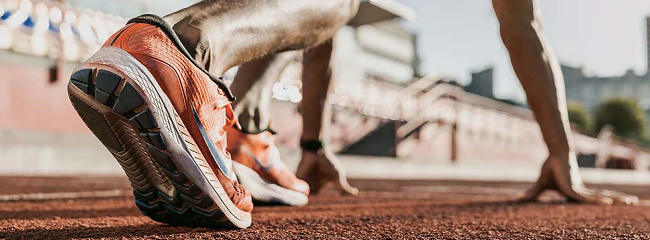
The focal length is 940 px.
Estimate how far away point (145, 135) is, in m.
1.005
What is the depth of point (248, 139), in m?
1.546
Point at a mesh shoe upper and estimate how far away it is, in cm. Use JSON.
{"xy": [189, 99], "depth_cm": 106.3}
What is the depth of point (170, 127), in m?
1.022
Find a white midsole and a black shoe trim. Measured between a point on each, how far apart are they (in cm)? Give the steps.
White midsole: pixel (171, 130), depth ≈ 102.2 cm
Black shoe trim: pixel (180, 47), depth ≈ 106.4 cm
Difference in the image plane ≈ 9.3 cm
Depth difference = 106.4 − 102.2 = 4.2 cm
Straight-line distance = √(difference in the image plane² + depth difference²) = √(9.3² + 4.2²) = 10.2 cm
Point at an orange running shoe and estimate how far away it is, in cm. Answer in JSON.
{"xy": [163, 124], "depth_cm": 101.2}
